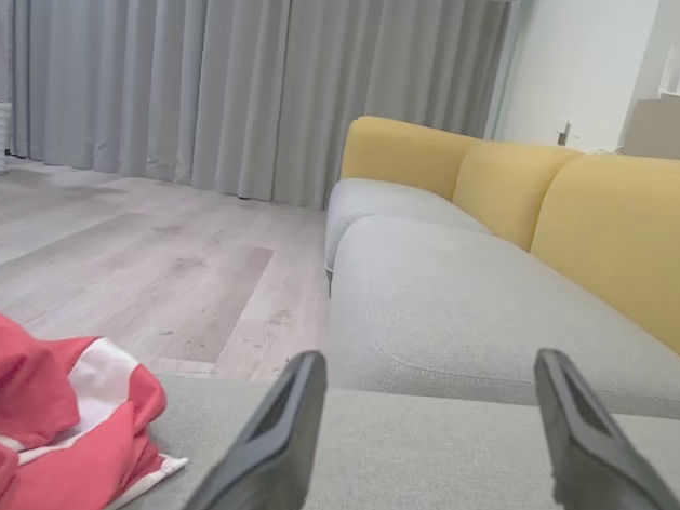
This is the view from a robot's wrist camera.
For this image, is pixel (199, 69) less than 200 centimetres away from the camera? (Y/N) N.
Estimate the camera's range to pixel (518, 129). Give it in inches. Approximately 116.1 inches.
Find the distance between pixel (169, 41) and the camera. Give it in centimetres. Approximately 358.9 centimetres.
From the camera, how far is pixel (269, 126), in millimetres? Approximately 3662 millimetres.
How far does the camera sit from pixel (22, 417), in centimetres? Approximately 29.0 centimetres.
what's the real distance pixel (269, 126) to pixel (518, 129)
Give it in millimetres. Approximately 1605 millimetres.
